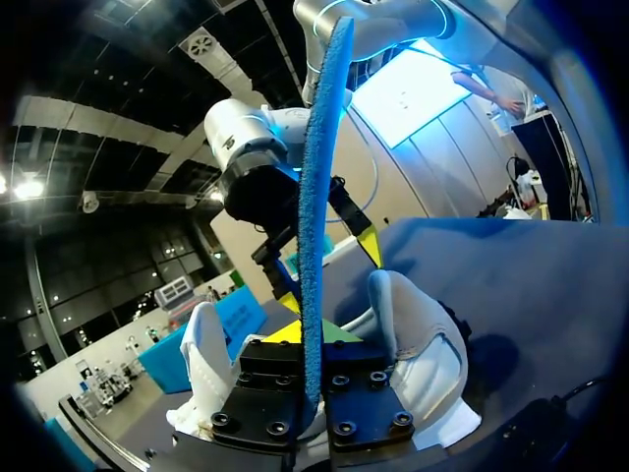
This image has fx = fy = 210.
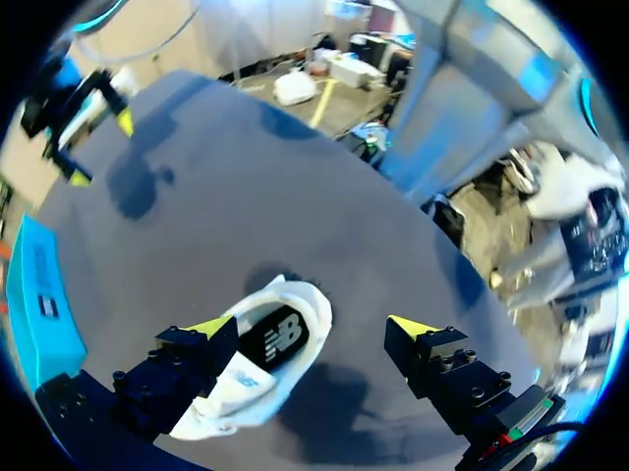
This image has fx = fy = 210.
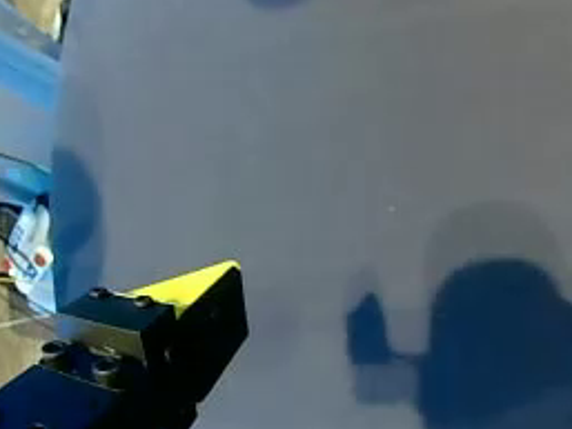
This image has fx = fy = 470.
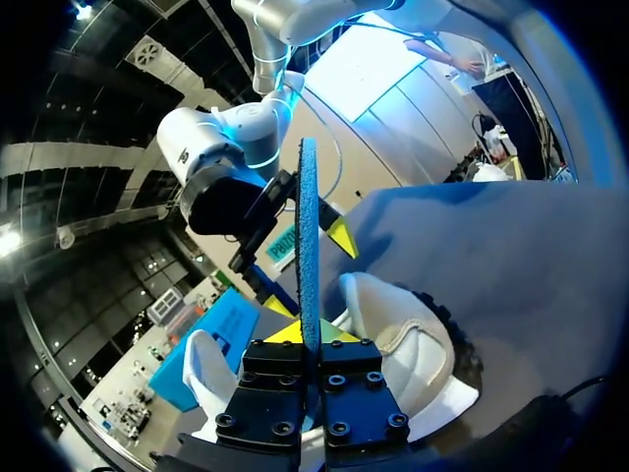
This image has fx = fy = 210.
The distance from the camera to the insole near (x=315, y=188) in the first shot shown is 5.6 cm.
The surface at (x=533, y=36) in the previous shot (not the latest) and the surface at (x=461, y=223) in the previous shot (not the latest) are 11.4 cm apart.
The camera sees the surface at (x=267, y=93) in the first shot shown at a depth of 431.7 cm.
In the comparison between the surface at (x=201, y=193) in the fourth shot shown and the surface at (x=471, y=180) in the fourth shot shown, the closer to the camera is the surface at (x=201, y=193) in the fourth shot shown.
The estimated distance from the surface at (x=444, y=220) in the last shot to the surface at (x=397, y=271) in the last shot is 11.4 cm.
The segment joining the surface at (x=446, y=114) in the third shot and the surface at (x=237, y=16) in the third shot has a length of 16.1 cm.
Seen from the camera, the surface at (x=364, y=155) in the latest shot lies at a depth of 187.8 cm.
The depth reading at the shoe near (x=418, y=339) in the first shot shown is 7.3 cm.
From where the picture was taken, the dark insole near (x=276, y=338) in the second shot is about 20.7 cm away.
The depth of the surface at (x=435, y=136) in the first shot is 172.6 cm.
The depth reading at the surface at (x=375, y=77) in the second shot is 165.4 cm.
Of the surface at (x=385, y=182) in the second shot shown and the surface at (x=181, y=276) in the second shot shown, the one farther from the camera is the surface at (x=385, y=182) in the second shot shown.
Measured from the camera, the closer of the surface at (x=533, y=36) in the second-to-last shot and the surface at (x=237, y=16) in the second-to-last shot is the surface at (x=533, y=36) in the second-to-last shot.
